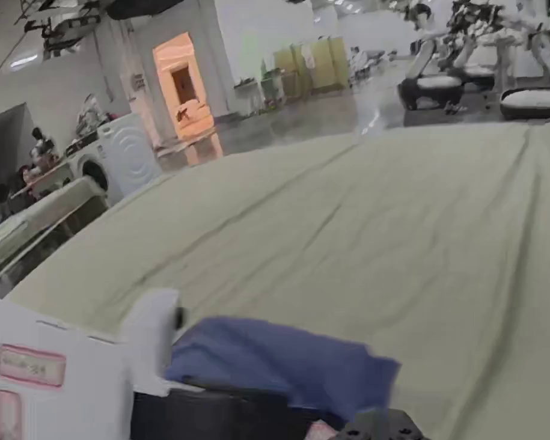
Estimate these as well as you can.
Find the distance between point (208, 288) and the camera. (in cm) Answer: Approximately 48.2 centimeters.
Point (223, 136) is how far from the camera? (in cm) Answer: Approximately 585.1 centimeters.
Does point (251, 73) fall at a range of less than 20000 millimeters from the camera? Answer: Yes.
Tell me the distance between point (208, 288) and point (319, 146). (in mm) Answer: Approximately 685 millimeters.
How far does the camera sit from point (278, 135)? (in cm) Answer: Approximately 444.6 centimeters.
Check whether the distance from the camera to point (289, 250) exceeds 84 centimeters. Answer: No.
